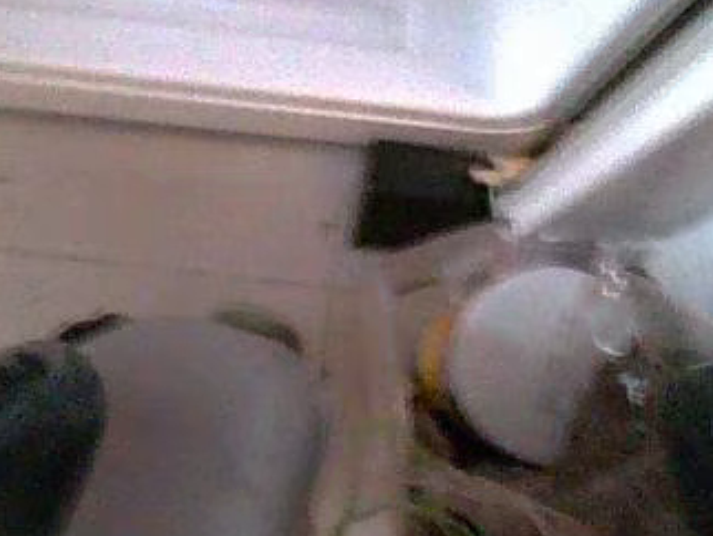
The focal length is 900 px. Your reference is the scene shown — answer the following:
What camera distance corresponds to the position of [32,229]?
54.5 cm

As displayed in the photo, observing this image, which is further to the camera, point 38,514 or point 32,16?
point 32,16

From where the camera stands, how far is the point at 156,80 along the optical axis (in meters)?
0.480

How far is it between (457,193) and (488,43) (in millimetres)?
87

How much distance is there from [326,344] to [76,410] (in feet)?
1.550

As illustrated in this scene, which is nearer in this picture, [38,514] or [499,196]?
[38,514]

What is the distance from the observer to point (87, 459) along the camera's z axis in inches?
3.70

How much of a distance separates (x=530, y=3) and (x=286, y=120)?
14.7cm

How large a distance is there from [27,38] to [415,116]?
212 millimetres

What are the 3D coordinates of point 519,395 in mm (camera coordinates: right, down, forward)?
(60, 47, 333)

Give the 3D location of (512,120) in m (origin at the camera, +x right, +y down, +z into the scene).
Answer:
(0.083, -0.078, 0.486)

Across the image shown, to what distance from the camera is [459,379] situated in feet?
1.107

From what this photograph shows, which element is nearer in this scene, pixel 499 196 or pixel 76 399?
pixel 76 399

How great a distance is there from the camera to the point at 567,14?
0.430 metres

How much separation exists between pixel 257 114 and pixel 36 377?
436 mm

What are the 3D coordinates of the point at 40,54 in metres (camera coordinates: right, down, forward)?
(-0.167, -0.113, 0.469)

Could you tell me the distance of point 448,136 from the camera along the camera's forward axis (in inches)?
20.28

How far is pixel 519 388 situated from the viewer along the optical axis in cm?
33.3

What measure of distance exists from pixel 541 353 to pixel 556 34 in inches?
7.16

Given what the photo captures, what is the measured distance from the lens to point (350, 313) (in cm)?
56.7

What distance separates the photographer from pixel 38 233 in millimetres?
545
